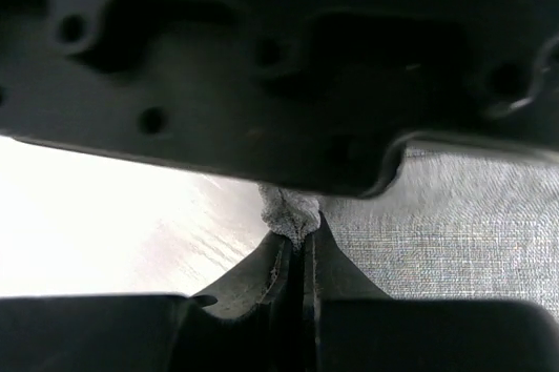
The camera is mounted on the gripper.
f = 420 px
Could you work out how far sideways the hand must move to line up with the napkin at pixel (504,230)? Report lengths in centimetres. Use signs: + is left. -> -7.2
